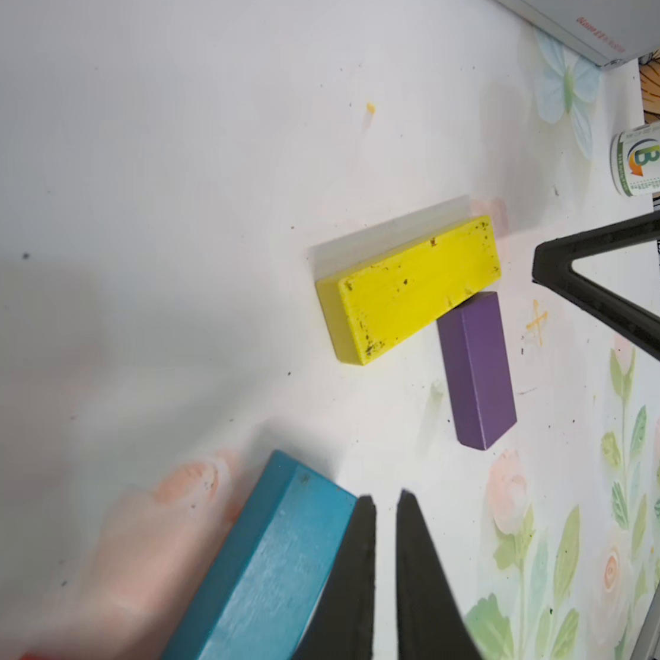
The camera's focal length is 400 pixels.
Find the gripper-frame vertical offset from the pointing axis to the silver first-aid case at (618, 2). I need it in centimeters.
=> 12 up
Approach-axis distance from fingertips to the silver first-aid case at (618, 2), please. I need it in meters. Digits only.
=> 0.21
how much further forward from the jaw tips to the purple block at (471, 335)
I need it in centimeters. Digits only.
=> 8
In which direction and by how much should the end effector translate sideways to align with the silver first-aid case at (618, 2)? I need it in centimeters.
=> 13 right
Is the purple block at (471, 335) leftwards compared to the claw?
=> No.
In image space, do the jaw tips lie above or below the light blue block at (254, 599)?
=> Above.
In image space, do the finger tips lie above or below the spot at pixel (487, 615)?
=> Above.
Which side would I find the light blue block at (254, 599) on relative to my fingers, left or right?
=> left
